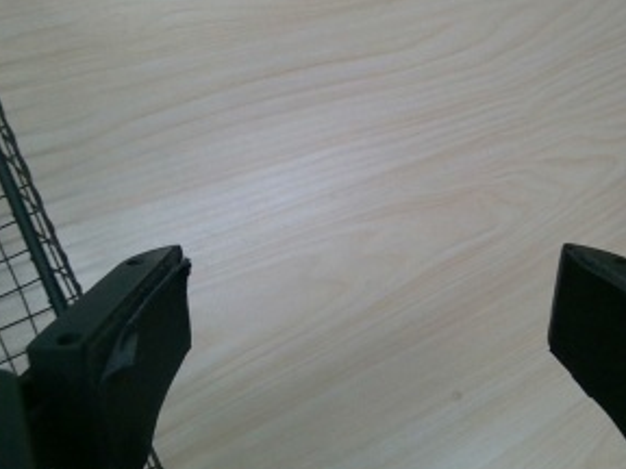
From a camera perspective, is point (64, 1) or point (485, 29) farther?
point (485, 29)

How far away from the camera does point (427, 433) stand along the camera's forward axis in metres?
0.265

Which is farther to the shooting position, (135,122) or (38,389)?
(135,122)

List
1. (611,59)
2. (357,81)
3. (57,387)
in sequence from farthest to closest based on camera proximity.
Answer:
(611,59) > (357,81) > (57,387)

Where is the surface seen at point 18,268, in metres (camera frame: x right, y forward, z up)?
(-0.142, 0.230, -0.016)

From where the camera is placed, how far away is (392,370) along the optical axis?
0.878ft

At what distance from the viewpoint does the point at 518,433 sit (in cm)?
27.9

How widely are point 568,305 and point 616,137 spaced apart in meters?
0.327

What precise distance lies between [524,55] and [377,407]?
271 mm

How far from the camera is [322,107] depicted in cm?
29.2

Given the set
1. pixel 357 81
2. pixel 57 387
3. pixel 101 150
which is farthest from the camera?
pixel 357 81

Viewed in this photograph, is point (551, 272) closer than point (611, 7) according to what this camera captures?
Yes

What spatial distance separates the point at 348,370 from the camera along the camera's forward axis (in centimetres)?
26.1

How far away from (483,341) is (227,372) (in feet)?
0.508

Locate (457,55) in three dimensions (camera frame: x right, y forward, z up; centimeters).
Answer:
(10.1, 32.7, 12.5)

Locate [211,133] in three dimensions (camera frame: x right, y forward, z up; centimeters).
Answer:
(-5.7, 27.0, 5.7)

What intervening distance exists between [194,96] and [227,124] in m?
0.024

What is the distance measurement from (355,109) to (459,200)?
0.291 ft

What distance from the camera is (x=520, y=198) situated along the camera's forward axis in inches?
12.40

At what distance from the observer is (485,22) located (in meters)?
0.341

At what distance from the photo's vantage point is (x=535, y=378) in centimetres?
28.9

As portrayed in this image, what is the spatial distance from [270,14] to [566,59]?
226mm

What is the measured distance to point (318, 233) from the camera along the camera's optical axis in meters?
0.274
